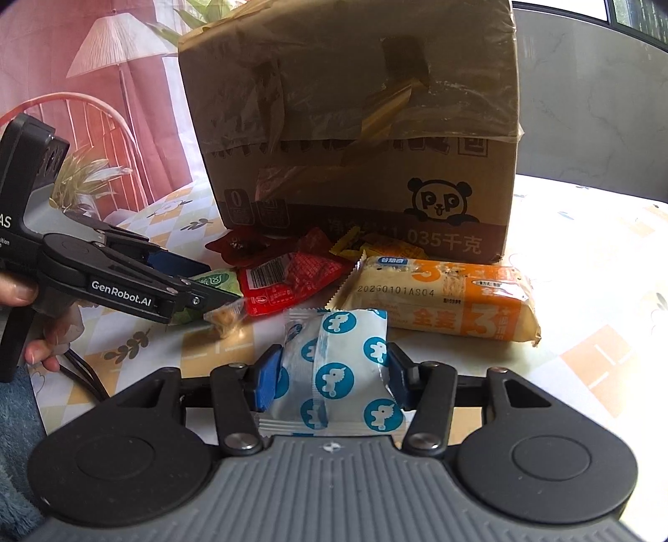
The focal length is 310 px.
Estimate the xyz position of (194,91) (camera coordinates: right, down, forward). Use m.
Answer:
(-0.137, -0.177, 0.248)

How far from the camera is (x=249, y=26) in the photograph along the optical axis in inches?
7.01

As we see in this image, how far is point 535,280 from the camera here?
0.198 meters

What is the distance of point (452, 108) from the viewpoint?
0.549 feet

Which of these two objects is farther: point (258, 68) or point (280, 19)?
point (258, 68)

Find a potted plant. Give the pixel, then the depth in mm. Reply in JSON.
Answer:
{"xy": [83, 175], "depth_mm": 415}

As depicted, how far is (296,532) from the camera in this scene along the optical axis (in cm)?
3.4

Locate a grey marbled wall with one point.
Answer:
(585,103)

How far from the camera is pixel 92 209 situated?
1.472ft

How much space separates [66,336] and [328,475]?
219 millimetres

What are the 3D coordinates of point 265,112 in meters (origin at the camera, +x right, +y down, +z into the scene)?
(-0.055, -0.130, 0.228)

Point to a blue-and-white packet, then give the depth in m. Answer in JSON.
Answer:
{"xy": [338, 370], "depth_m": 0.116}

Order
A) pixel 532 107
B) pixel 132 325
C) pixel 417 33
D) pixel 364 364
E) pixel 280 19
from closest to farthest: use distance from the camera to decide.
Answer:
1. pixel 364 364
2. pixel 417 33
3. pixel 280 19
4. pixel 132 325
5. pixel 532 107

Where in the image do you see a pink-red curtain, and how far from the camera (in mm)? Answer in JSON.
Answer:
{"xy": [141, 95], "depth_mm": 470}

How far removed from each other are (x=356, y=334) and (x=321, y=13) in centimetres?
20.1

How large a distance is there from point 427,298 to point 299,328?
0.072 m

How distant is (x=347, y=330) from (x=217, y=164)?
0.809 feet

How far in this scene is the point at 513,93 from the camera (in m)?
0.145

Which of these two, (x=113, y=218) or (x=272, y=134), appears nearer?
(x=272, y=134)

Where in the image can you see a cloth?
(605,333)

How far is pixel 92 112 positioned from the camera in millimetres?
389

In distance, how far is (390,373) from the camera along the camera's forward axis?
0.114m
